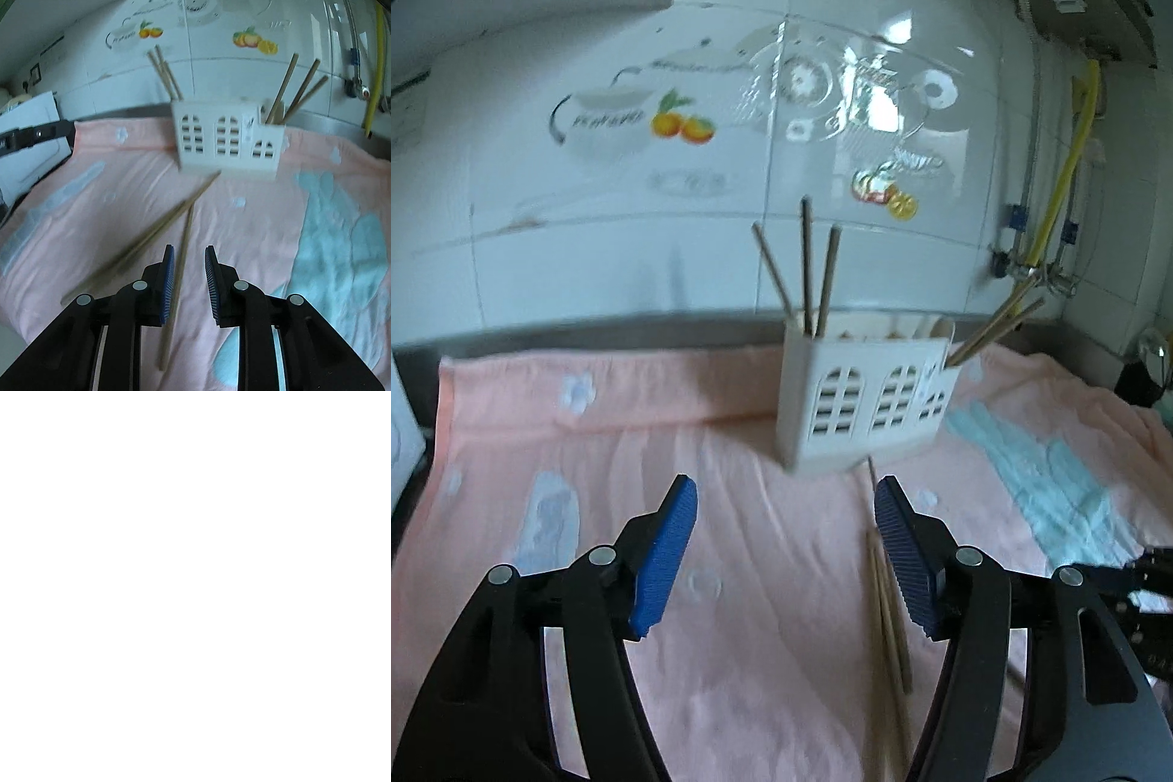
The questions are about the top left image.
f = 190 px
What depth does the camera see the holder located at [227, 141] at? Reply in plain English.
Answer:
Around 298 mm.
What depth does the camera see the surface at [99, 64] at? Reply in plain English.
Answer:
Around 384 mm.
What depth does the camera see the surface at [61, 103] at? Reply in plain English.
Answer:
Around 491 mm.
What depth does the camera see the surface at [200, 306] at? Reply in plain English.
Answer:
Around 164 mm.
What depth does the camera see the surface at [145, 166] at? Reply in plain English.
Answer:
Around 397 mm.
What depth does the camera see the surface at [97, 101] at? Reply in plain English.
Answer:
Around 467 mm.
